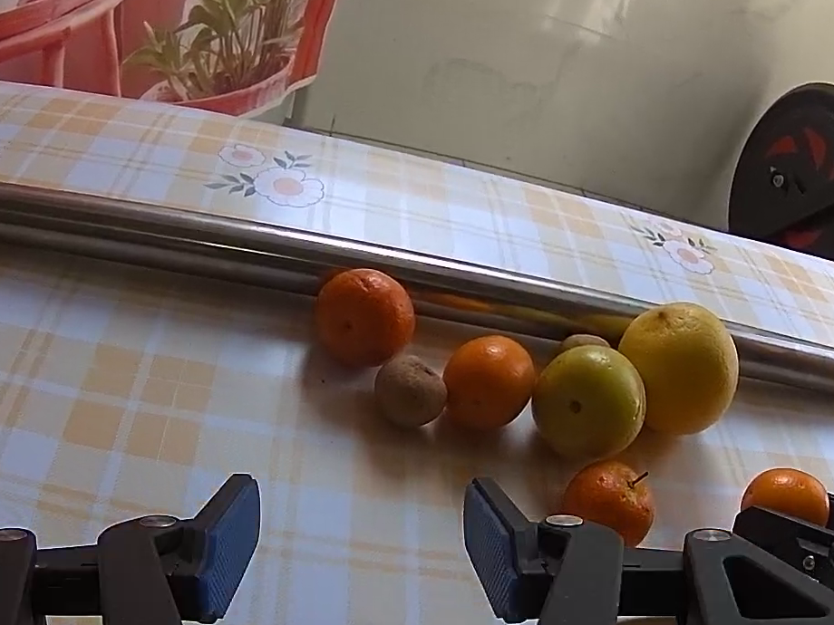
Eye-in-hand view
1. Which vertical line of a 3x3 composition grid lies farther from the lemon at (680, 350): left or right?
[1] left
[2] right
[1] left
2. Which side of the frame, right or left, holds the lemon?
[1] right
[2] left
[1] right
